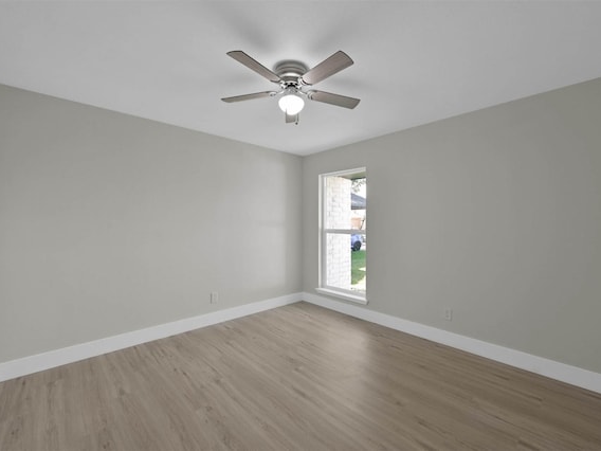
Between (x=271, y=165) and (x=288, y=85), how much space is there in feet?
7.68

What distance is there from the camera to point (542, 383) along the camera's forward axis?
7.43 feet

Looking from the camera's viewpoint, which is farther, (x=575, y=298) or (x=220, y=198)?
(x=220, y=198)

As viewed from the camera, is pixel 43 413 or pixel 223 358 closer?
pixel 43 413

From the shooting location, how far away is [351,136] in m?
3.69

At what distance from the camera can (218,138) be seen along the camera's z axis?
380 cm

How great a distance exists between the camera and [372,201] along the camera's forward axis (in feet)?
12.4

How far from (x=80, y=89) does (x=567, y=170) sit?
13.8ft

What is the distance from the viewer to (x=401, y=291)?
345 centimetres

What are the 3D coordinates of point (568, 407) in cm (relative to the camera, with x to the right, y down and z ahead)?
(194, 131, 197)

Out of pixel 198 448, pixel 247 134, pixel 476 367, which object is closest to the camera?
pixel 198 448

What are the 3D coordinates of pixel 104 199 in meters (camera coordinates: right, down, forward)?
(-1.98, -0.26, 2.94)

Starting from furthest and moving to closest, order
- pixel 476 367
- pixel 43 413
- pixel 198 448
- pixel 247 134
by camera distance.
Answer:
pixel 247 134
pixel 476 367
pixel 43 413
pixel 198 448

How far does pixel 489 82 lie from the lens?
2.24m

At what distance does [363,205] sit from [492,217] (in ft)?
5.56

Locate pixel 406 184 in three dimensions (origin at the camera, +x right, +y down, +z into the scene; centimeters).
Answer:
(131, -50, 341)

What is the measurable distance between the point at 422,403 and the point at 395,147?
274 cm

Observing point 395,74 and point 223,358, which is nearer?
point 395,74

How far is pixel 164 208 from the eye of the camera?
334 cm

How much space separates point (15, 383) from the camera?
2386mm

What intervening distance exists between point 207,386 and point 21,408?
1.26m

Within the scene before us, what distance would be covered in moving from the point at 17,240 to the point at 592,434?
4.50 metres

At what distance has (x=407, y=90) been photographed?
241 centimetres
